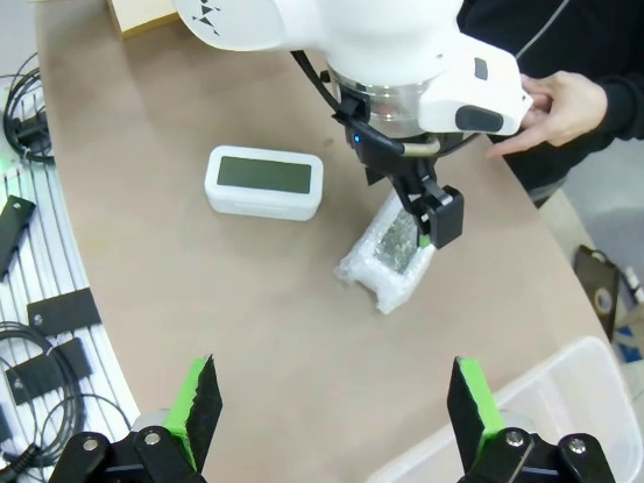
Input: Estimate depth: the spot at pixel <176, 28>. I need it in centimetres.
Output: About 61.2 cm
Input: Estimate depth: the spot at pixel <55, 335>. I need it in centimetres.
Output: About 54.3 cm
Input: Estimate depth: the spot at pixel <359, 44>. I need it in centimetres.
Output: About 21.0 cm
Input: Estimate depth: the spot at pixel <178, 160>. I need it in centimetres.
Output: About 52.7 cm
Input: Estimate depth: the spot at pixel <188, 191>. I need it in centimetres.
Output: About 51.3 cm
